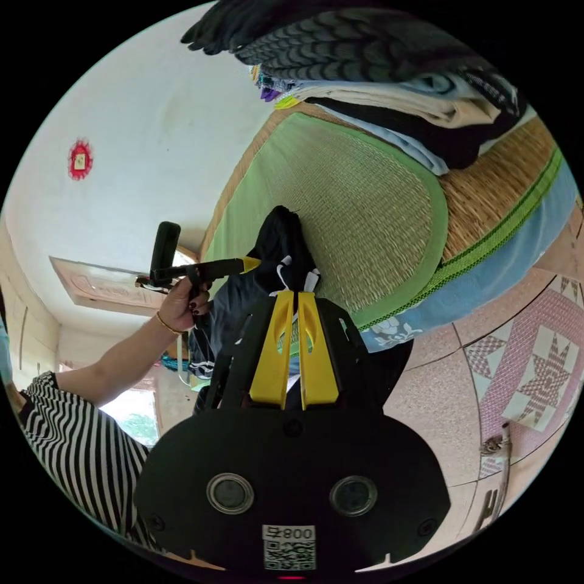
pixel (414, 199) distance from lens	111 mm
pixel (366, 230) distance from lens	149 mm
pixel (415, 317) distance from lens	127 mm
